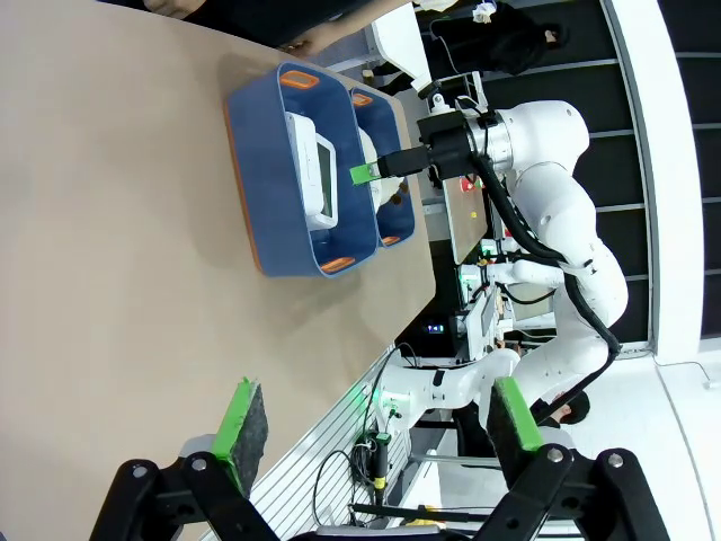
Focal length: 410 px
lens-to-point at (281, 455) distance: 0.521 m.
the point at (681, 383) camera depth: 2.996 m.
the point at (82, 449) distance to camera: 0.278 m.
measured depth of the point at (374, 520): 1.000 m.
